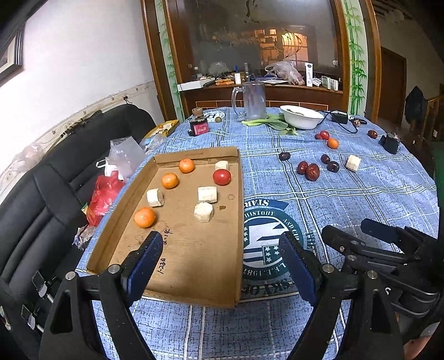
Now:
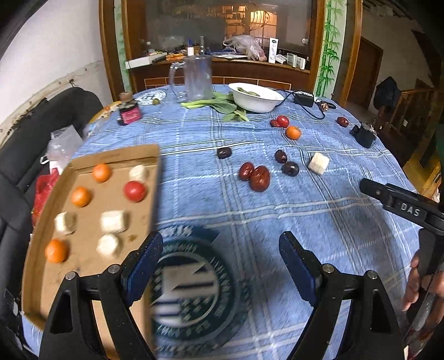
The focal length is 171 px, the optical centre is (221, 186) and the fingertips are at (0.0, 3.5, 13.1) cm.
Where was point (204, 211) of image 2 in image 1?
[276, 191]
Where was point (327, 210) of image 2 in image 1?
[361, 194]
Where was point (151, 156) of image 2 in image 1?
[231, 155]
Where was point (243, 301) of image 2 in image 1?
[309, 246]
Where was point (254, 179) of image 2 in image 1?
[309, 171]
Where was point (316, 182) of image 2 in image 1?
[352, 177]
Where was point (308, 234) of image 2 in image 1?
[349, 208]
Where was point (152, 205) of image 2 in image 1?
[239, 186]
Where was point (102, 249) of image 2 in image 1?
[199, 212]
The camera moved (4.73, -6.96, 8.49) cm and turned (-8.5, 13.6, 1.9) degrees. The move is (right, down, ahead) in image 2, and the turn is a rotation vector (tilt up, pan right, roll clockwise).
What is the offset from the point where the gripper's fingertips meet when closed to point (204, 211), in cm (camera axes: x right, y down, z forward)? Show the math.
Match in image 1: (276, 191)
Lens distortion: small
With the camera's turn undone = (276, 191) rotated by (8.5, -13.6, -1.9) degrees = (234, 165)
Disparity in y = 165 - 211 = -46 px
Pixels from centre = 165 - 186 = -21 px
Depth = (focal length · move down - pixels from centre · move ahead) / disparity = (171 · (-6.96) - (-21) · 8.49) / (-46) = (-1190.16 - (-178.29)) / (-46) = -1011.87 / (-46) = 22.0 cm
Right of the camera = (x - centre x) · depth / focal length = (204 - 221) · 22.0 / 171 = -2.2 cm
Down from the camera = (y - centre y) · depth / focal length = (211 - 186) · 22.0 / 171 = 3.2 cm
From the fingertips = (right, down, depth) - fingertips = (-2.2, 3.2, 22.0) - (0.0, 3.5, 13.1) = (-2.2, -0.3, 8.9) cm
Would closing now pinch that exact spot? no
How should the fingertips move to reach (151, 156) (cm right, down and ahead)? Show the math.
Match in image 1: (231, 155)
Lens distortion: too large to triangulate
Depth by eye ≈ 25.8 cm
Right of the camera ≈ -11.2 cm
Down from the camera ≈ -5.0 cm
From the fingertips = (right, down, depth) - fingertips = (-11.2, -5.0, 25.8) - (0.0, 3.5, 13.1) = (-11.2, -8.5, 12.7) cm
Would closing now pinch that exact spot? no
